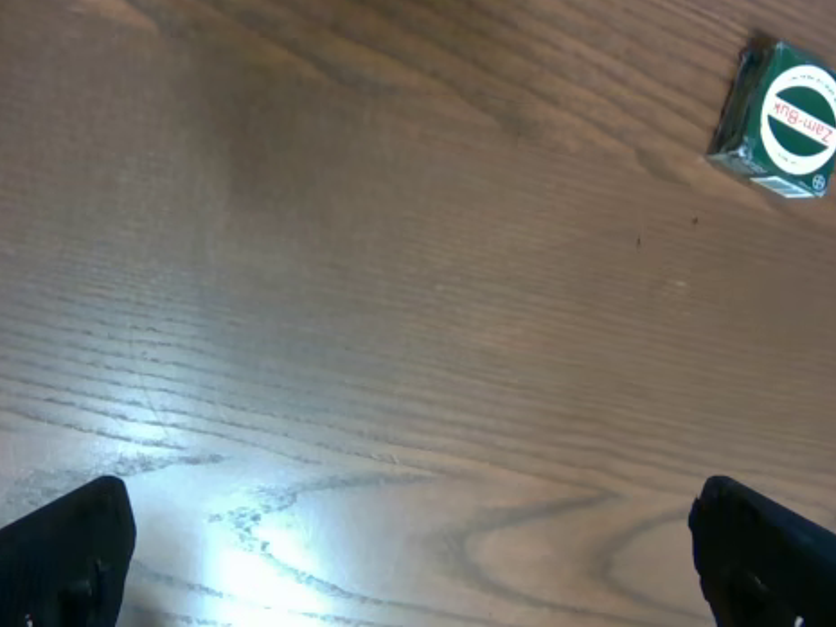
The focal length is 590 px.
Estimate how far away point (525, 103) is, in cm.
29.3
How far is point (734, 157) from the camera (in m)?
0.31
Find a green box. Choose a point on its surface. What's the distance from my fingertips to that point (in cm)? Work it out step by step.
Where the fingertips would meet: pixel (401, 512), depth ≈ 9.5 cm
Green box: pixel (791, 103), depth ≈ 30.6 cm
Ahead = object depth - fingertip depth = 30.6 - 9.5 = 21.1 cm
Right of the fingertips ≈ 20.4 cm
Down from the fingertips ≈ -14.1 cm
Distance = √(ahead² + right² + down²) = √(21.1² + 20.4² + (-14.1)²) = 32.6 cm
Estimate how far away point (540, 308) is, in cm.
31.1
